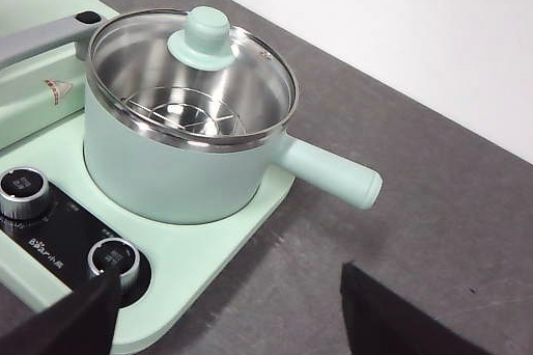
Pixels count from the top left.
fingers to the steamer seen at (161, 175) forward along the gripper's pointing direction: 19.2 centimeters
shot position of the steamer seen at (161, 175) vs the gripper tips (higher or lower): higher
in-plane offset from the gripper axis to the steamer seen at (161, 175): 4.8 centimeters left, 4.8 centimeters down
